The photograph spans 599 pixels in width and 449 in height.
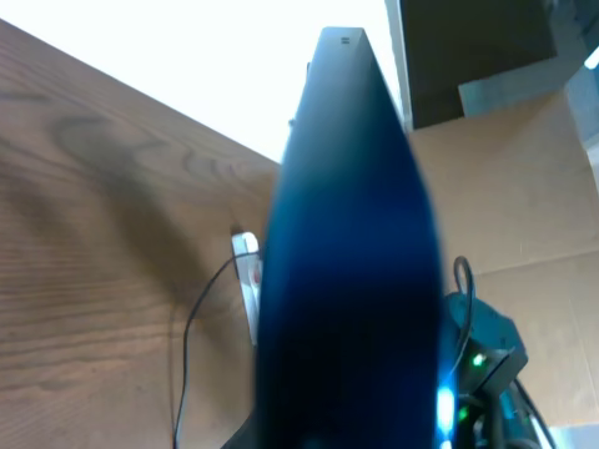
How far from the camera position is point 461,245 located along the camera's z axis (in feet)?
3.291

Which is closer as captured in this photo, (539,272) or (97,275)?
(97,275)

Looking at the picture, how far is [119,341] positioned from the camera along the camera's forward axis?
17.74 inches

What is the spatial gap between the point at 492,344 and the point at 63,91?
0.489 meters

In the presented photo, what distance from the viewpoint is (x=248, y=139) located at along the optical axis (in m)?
0.897

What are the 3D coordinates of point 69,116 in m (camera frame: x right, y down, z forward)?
(-0.248, -0.117, 0.458)

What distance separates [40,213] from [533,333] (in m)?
1.023

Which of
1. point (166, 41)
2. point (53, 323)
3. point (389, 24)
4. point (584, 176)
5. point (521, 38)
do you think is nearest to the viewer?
point (53, 323)

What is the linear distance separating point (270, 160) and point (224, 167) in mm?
293

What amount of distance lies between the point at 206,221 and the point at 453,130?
0.691 meters

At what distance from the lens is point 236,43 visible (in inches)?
20.88

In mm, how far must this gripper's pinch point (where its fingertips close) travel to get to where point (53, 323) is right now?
371

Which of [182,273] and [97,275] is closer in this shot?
[97,275]

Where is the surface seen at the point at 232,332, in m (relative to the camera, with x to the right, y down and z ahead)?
(-0.109, 0.179, 0.684)

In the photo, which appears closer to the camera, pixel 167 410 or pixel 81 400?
pixel 81 400

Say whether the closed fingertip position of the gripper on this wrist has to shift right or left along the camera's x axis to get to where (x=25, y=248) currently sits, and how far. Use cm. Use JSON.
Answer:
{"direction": "left", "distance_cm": 24.7}

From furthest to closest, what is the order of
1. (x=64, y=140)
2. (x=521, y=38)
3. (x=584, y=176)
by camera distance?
(x=521, y=38) → (x=584, y=176) → (x=64, y=140)

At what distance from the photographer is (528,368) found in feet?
3.120

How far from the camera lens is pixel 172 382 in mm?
515

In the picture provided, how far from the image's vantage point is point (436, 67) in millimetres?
1024

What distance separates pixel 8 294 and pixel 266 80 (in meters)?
0.457

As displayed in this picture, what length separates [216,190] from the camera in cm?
74.8

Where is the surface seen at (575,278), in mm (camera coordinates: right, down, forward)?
(666, 131, 919)

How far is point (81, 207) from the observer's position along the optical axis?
44.5 cm

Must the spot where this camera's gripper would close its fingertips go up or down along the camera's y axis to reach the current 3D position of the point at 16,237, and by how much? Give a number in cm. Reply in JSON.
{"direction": "up", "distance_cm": 2.2}

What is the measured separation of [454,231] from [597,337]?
1.364 feet

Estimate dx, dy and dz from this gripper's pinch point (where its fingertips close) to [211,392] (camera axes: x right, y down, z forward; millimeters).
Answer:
(-131, 204, 489)
